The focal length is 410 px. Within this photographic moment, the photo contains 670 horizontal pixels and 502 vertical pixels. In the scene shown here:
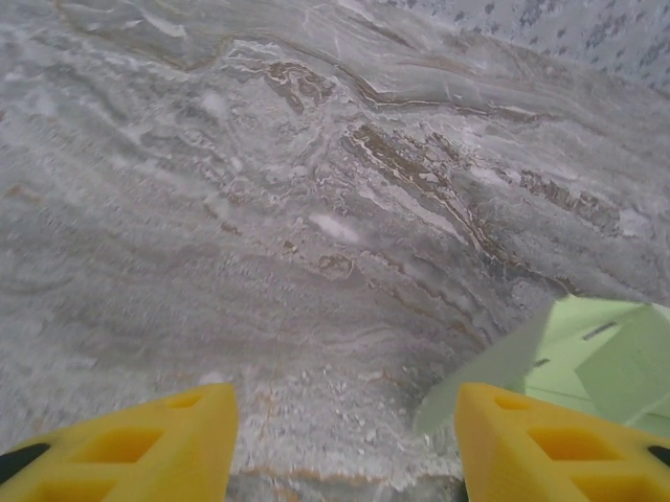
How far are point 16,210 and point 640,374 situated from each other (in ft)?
0.94

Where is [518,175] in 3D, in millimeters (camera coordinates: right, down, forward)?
(155, -67, 355)

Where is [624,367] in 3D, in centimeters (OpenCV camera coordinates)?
(12.3, 5.0, 17.5)

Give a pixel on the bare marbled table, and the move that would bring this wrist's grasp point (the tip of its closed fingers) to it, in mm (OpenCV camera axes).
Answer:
(263, 209), offset (-46, -60, 147)

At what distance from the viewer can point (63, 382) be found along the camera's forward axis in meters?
0.17

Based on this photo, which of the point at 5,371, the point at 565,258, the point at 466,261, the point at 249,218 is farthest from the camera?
the point at 565,258

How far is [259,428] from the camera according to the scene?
188 mm

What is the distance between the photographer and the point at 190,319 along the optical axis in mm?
197

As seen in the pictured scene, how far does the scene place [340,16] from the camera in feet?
1.17

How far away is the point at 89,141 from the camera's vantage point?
0.711 ft

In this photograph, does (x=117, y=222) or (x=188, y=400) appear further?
(x=117, y=222)

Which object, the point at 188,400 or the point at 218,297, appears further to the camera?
the point at 218,297

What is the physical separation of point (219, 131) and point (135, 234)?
8.6 centimetres

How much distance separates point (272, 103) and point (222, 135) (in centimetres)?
4.9

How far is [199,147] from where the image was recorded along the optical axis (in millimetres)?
242

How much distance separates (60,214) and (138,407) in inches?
6.29

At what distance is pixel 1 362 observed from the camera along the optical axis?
0.531ft

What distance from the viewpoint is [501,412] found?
0.239 feet
